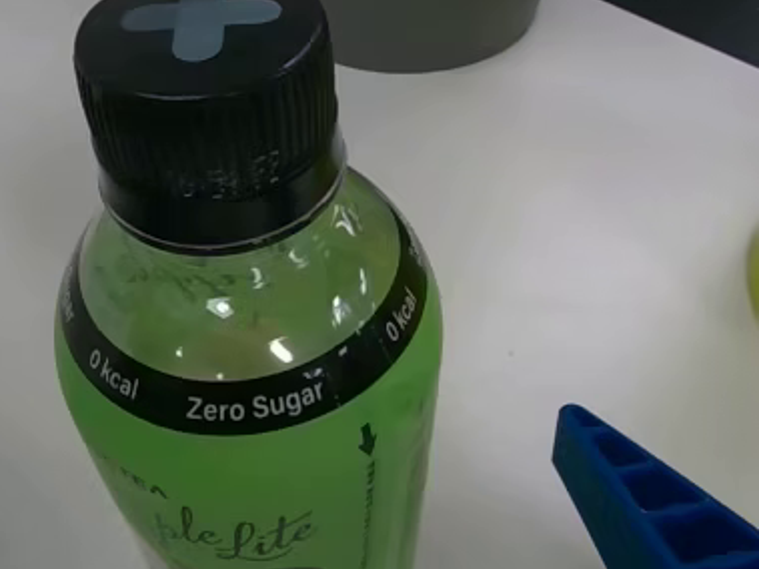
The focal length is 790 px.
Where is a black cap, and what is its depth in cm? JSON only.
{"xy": [203, 103], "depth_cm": 8.1}
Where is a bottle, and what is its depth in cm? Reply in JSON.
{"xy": [253, 355], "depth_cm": 10.1}
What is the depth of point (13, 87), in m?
0.44
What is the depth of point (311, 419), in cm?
10.3
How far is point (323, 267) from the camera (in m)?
0.10
